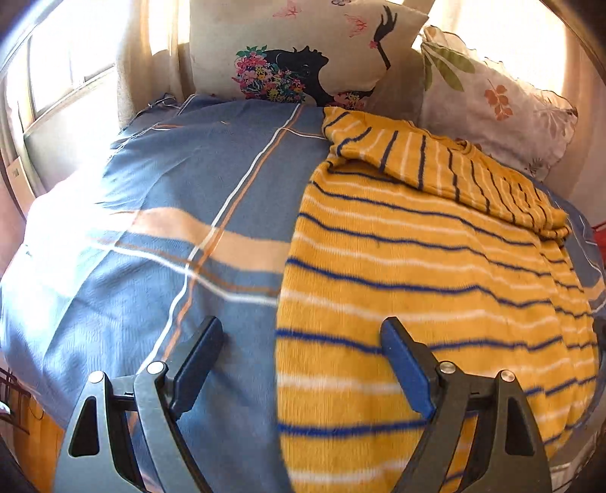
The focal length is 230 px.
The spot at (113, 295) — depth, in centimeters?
11.8cm.
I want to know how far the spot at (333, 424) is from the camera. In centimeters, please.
8.0cm.
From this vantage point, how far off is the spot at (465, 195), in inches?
7.5in.
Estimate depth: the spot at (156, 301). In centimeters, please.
12.0cm.
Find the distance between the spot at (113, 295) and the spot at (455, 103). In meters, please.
0.563m.
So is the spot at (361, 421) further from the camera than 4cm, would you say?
Yes.
